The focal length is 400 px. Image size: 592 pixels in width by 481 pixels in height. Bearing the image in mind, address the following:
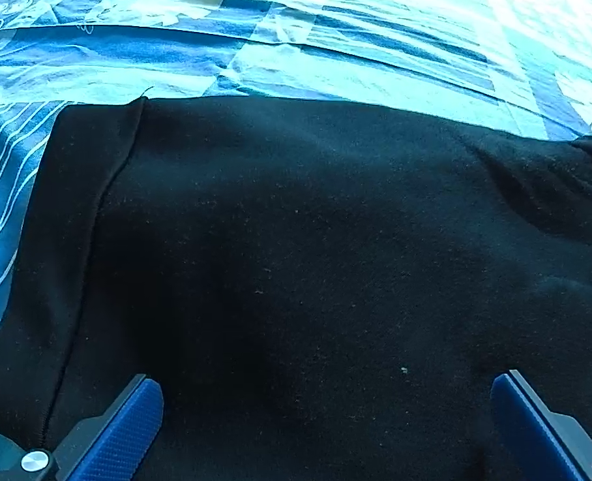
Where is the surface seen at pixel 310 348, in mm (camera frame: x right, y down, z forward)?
(4, 31, 115)

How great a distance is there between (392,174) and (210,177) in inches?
2.73

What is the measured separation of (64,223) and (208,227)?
59 mm

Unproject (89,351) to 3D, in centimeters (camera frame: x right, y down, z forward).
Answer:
(-6.7, 3.5, 11.4)

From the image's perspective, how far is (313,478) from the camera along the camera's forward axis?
98 mm

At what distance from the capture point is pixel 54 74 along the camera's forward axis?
22.7 cm

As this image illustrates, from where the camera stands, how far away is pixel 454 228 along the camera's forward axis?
14.3 centimetres

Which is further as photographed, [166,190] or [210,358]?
[166,190]

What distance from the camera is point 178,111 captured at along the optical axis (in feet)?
0.544

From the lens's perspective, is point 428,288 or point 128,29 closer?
point 428,288

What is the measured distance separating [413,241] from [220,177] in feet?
0.237

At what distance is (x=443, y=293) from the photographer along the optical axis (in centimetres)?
12.8

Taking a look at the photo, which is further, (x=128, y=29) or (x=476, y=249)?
(x=128, y=29)

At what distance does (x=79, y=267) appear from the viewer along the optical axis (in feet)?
0.416

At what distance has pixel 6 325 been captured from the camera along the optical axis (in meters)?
0.116

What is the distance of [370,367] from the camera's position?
4.41 inches

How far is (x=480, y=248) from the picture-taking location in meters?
0.140

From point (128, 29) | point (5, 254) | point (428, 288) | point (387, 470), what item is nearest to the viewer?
point (387, 470)

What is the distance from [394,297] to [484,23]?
1.242 feet

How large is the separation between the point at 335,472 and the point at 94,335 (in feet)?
0.282

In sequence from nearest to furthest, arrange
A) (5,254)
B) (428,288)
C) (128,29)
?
(428,288) → (5,254) → (128,29)

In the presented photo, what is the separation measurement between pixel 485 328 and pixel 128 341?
11.7 cm

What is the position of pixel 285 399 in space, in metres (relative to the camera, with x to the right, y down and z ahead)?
(-0.004, 0.045, 0.108)
